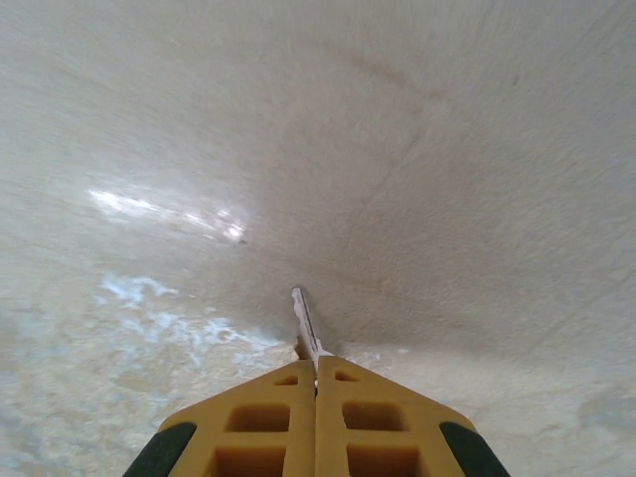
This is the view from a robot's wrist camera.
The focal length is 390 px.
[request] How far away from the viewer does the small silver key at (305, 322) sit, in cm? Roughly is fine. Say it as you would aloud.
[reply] ten centimetres
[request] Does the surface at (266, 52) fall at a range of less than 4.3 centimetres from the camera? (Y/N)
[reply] N
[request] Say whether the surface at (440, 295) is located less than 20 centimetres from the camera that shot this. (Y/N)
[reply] Y
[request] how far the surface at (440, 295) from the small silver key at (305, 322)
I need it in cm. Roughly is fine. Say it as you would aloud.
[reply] three centimetres
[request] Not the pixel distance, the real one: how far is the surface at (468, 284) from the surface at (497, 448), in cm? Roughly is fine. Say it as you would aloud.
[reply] six centimetres
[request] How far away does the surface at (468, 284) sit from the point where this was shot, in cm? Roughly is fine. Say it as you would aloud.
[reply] nine centimetres
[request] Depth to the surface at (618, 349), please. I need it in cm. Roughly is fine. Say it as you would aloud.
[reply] ten centimetres
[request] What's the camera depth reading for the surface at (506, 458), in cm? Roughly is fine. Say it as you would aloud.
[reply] twelve centimetres
